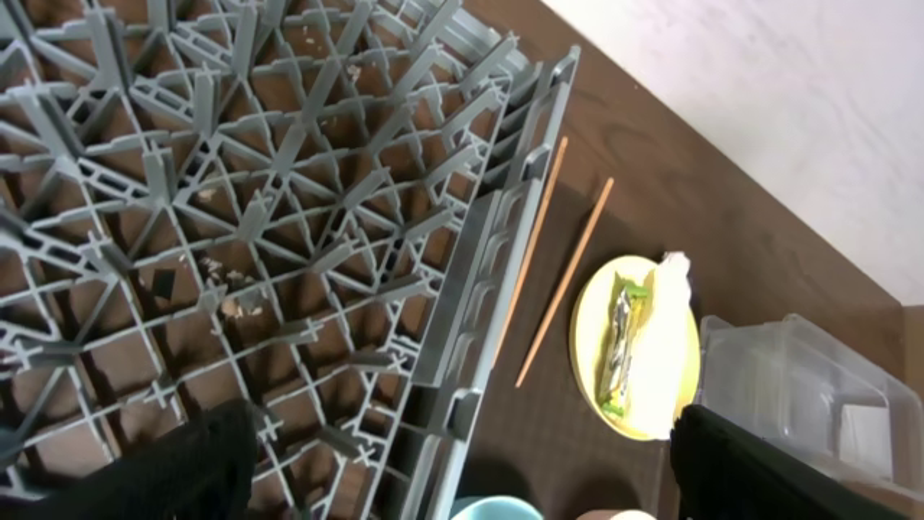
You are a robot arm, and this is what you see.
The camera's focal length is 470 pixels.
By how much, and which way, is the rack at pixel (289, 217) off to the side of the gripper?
It comes to 12.3 centimeters to the left.
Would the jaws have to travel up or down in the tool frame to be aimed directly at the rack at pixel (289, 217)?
It's down.
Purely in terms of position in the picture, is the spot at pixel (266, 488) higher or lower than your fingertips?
The spot at pixel (266, 488) is lower in the picture.
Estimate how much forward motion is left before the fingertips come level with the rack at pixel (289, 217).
Estimated 23.6 centimeters.
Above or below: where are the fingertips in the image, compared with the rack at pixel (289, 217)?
The fingertips appear below the rack at pixel (289, 217) in the image.
